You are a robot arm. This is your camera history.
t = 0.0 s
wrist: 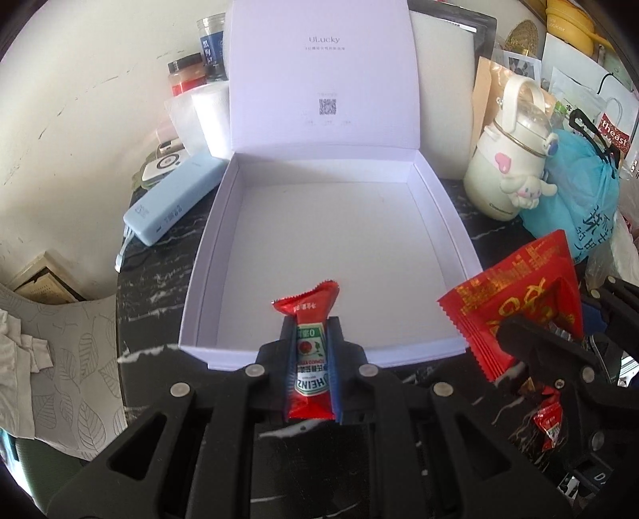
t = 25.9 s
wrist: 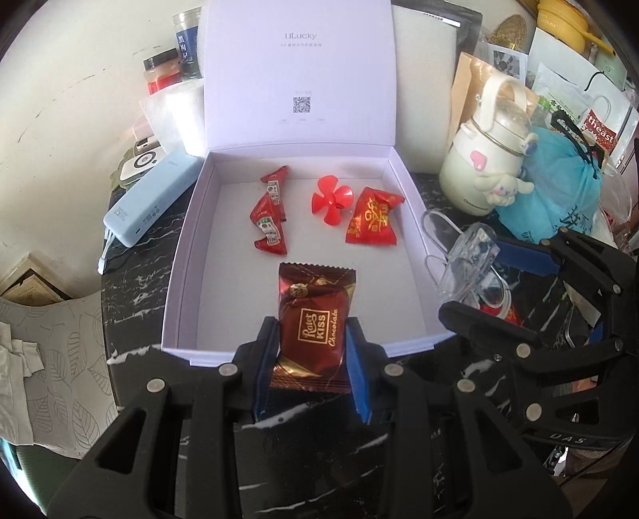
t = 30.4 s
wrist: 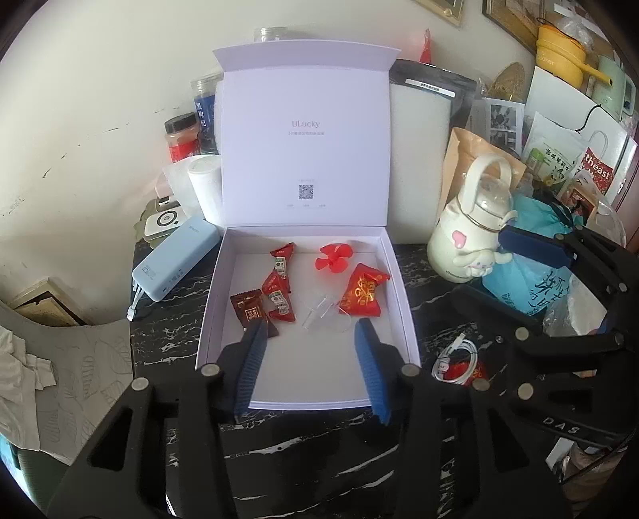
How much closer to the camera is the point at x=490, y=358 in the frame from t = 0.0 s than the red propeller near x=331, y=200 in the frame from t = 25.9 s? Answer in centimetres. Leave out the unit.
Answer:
16.9
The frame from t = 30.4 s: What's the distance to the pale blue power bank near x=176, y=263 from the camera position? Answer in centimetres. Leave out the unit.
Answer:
32.0
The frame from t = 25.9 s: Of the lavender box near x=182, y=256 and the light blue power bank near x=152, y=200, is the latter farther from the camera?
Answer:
Yes.
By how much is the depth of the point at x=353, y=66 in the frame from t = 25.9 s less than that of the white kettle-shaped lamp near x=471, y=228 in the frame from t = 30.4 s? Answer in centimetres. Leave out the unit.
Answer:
4.6
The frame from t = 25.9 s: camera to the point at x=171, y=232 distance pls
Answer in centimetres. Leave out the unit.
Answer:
26.2
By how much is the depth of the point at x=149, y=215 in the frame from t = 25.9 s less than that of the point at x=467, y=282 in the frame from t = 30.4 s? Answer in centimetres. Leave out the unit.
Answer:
9.3
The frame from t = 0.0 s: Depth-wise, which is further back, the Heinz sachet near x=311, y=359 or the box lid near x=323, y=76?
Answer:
box lid
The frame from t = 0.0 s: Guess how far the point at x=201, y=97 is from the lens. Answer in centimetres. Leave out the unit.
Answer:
22.7
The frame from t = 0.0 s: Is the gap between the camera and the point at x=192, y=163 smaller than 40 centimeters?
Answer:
Yes.
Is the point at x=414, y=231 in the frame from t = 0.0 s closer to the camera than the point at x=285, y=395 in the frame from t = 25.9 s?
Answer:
No.
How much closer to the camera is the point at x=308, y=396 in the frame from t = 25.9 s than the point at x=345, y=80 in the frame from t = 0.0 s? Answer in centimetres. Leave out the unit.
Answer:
4.3
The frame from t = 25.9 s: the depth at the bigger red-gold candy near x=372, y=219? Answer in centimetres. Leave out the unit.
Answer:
24.7
